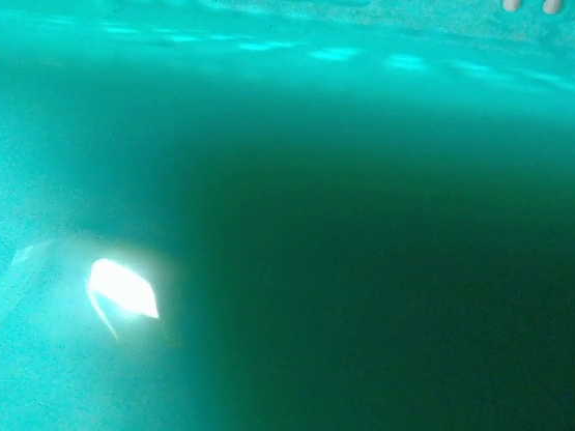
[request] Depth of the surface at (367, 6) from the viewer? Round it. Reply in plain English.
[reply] 0.10m from the camera.
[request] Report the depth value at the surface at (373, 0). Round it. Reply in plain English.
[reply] About 0.10m from the camera.
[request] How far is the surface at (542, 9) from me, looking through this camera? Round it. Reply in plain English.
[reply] The camera is 0.10m from the surface at (542, 9).
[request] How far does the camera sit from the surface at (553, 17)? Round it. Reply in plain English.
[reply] It's roughly 0.10m from the lens.
